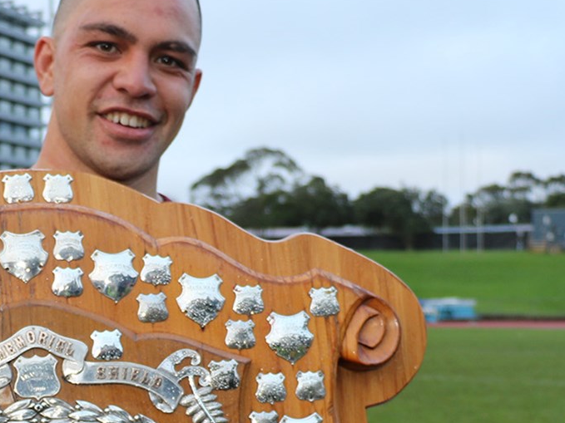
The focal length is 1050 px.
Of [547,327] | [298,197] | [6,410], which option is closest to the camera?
[6,410]

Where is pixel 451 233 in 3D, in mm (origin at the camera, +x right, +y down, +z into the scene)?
(11869, 1521, 77186)

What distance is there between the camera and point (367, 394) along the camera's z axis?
170 centimetres

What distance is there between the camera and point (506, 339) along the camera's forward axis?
22561 mm

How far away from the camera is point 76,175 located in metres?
1.59

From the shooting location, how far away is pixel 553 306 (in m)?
35.4

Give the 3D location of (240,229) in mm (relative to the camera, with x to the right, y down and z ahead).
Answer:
(-64, 28, 1614)

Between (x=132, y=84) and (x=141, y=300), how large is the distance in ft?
1.81

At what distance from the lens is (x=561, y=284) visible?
154 feet

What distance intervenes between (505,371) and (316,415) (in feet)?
46.9

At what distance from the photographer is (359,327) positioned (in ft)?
5.38

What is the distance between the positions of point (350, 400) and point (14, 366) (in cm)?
54

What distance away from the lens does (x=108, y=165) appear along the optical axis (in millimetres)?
2069

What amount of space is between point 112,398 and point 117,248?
0.22 meters

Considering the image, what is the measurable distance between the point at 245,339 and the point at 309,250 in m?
0.17

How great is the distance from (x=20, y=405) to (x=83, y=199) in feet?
1.07

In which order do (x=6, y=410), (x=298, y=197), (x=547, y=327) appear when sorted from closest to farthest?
(x=6, y=410), (x=547, y=327), (x=298, y=197)

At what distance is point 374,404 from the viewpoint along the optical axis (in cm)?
171

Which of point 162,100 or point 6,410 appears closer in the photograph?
point 6,410

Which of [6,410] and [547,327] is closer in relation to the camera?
[6,410]

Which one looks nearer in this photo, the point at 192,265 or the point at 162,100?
the point at 192,265

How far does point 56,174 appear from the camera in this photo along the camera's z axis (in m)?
1.59

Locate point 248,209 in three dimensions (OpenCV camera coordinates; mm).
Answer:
(-2395, -178, 73176)
